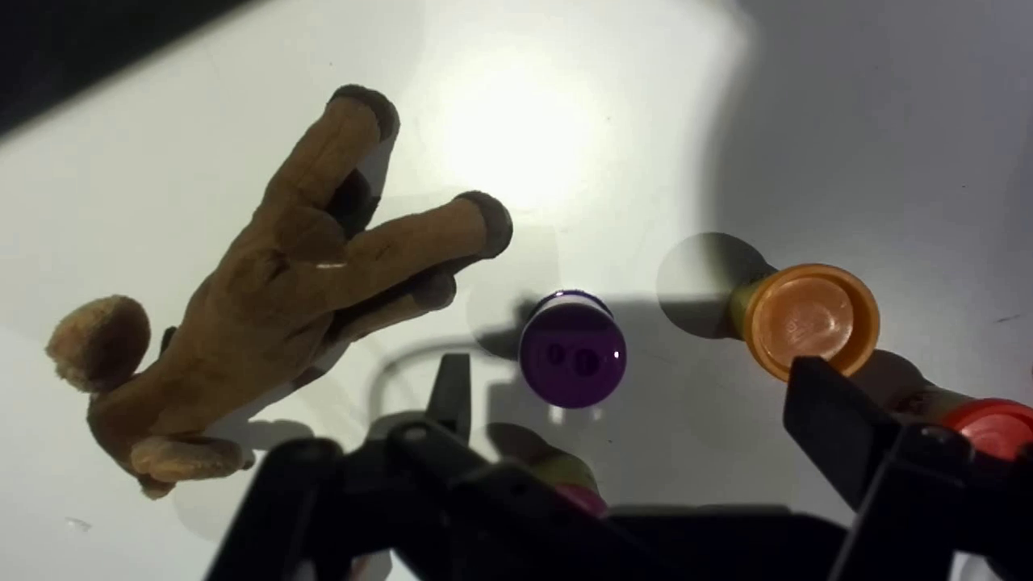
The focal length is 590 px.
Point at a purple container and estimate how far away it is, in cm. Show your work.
Position in the image: (573, 355)
Opposite edges: (521, 370), (619, 331)
Size in pixels = sqrt((619 - 521)^2 + (370 - 331)^2) = 105 px
Real size ≈ 4.4 cm
Depth = focal length * real size / size in pixels = 590 * 4.4 / 105 = 24.7 cm
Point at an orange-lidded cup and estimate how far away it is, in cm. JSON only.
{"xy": [809, 323], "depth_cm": 22.4}
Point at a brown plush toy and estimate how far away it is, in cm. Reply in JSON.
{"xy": [265, 299], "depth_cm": 23.2}
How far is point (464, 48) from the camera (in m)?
0.291
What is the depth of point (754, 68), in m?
0.280
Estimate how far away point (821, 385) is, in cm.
14.1
